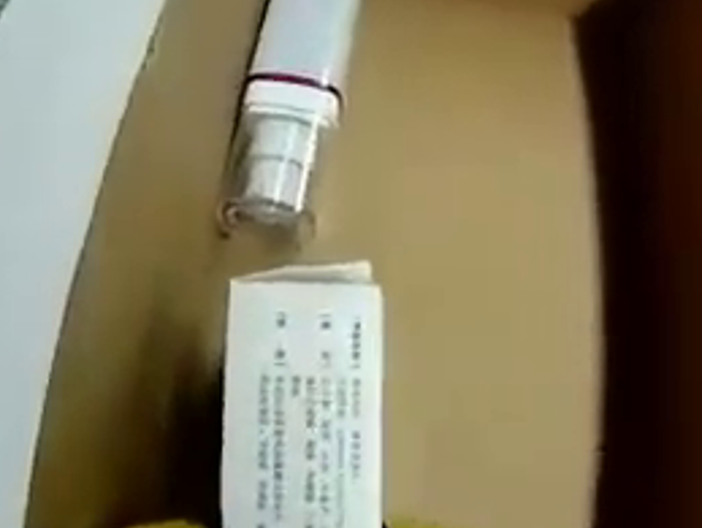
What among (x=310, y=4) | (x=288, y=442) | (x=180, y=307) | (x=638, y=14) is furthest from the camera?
(x=638, y=14)

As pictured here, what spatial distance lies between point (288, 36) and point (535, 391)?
0.421 ft

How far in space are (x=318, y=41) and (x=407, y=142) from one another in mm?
44

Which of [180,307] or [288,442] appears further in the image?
[180,307]

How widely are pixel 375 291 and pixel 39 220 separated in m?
0.12

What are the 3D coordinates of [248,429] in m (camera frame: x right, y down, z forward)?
(-0.017, 0.028, 0.092)

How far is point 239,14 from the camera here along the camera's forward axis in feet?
0.47

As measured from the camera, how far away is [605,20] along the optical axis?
204mm

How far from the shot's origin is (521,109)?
19.3 cm

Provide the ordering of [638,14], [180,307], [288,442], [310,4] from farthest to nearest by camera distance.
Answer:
[638,14] → [310,4] → [180,307] → [288,442]

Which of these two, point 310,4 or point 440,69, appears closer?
point 310,4

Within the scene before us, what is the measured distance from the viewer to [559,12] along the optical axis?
0.21 meters

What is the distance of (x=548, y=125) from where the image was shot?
0.633 feet

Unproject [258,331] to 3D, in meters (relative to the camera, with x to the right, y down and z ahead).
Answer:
(-0.016, 0.012, 0.099)

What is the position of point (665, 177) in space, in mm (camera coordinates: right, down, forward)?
(107, -28, 171)

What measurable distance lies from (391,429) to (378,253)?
0.05m

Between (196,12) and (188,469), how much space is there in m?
0.12

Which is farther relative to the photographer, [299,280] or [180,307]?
[180,307]

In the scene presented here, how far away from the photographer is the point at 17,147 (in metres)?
0.17

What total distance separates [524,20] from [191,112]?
15.4 cm

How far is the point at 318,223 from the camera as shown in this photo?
0.17 metres

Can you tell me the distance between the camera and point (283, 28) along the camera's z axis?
0.16 m

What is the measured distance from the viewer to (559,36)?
0.685ft
